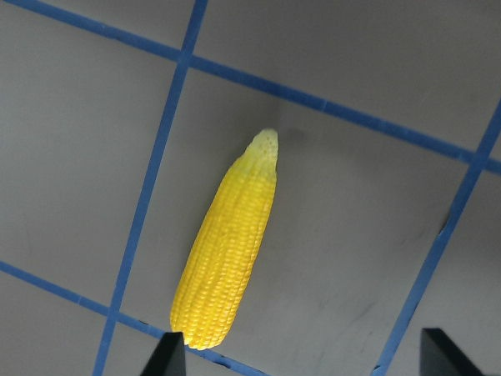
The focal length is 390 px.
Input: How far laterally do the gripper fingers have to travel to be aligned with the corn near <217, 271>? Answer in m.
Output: Left: 0.050 m.
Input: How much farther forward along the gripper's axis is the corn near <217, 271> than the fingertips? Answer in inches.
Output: 4.9 in.
